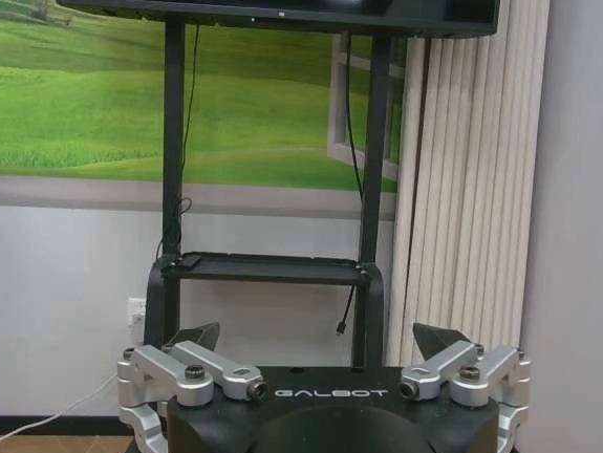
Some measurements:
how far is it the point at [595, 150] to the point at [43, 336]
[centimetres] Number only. 152.6
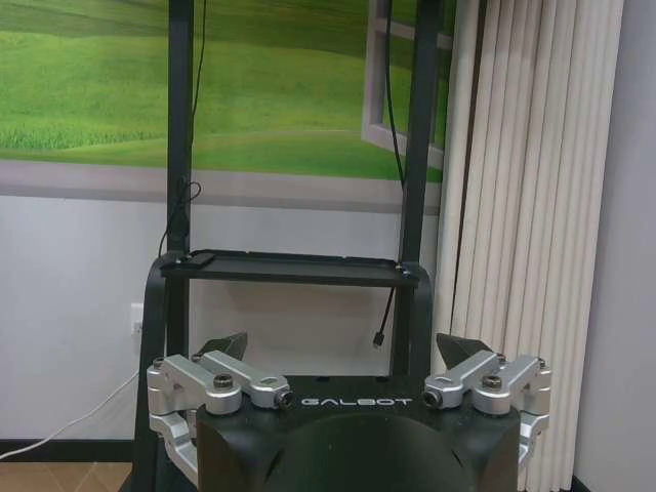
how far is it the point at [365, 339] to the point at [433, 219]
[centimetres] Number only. 36.1
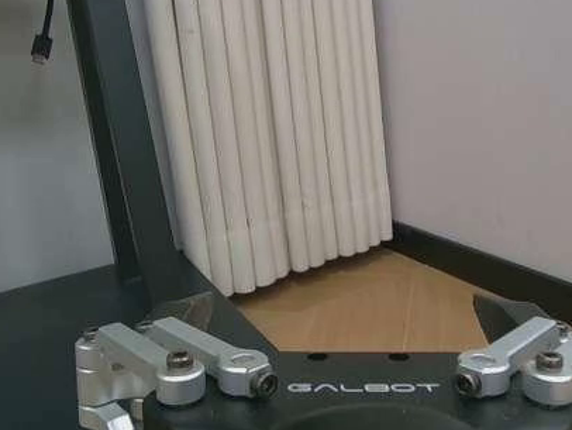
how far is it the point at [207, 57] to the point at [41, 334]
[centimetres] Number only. 41.5
